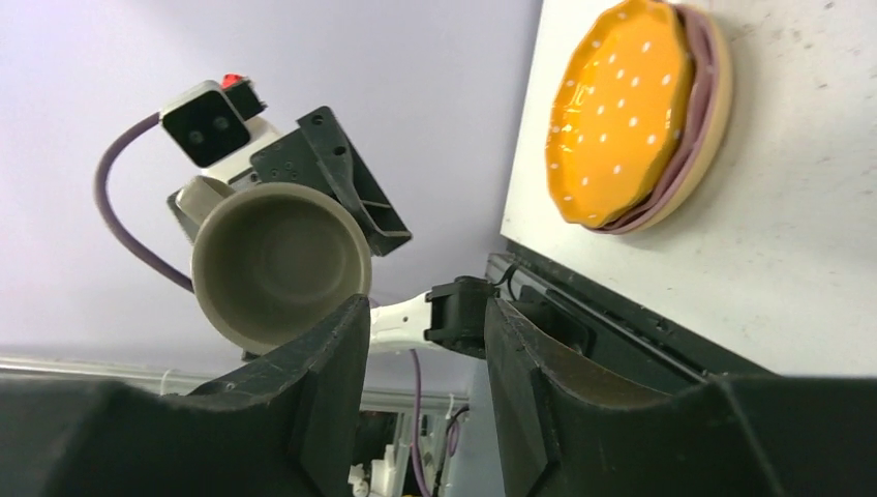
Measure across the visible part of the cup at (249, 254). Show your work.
True size ≈ 6.1 cm
Opposite edges: (195, 288), (336, 202)
Apparent size = √((336 − 195)² + (288 − 202)²) = 165 px
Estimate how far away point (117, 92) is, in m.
0.69
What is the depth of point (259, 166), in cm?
28.0
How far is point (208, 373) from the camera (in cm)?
78.9
